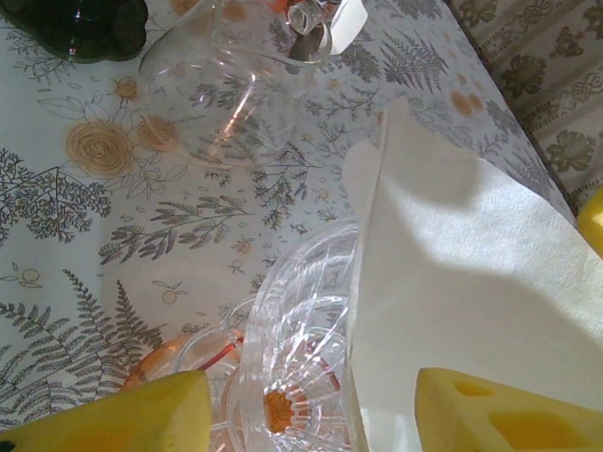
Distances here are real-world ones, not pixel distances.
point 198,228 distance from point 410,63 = 38.6 cm
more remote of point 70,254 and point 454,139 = point 454,139
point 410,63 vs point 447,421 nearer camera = point 447,421
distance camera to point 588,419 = 6.6 cm
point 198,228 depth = 29.7 cm
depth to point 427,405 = 8.6 cm
